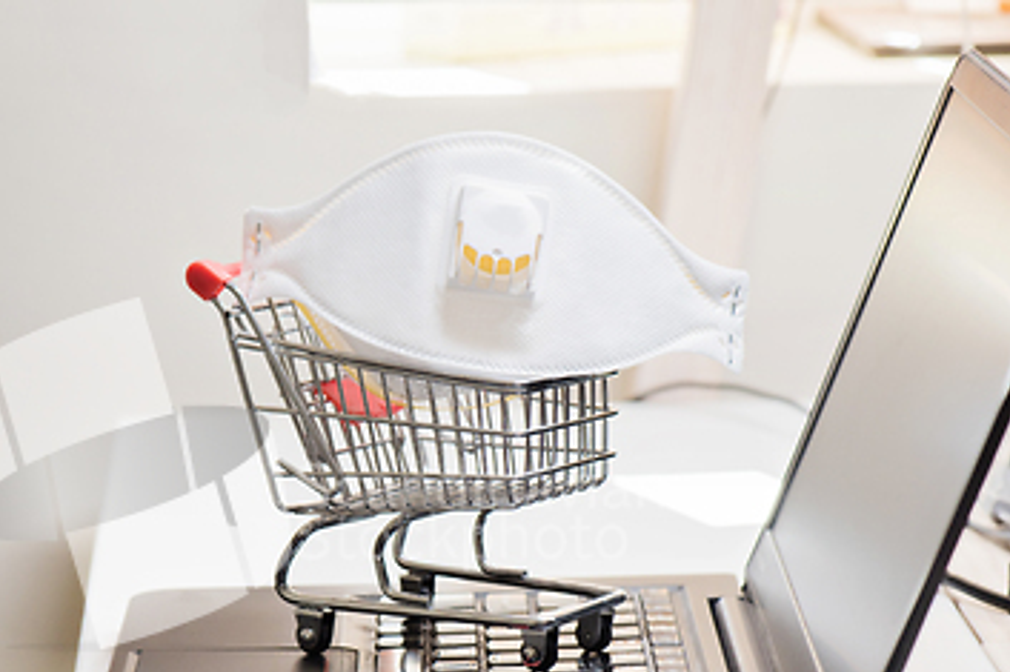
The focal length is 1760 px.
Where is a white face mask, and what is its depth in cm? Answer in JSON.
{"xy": [493, 267], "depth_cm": 60.2}
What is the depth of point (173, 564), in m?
0.819
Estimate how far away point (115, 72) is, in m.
0.853
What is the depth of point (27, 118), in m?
0.846
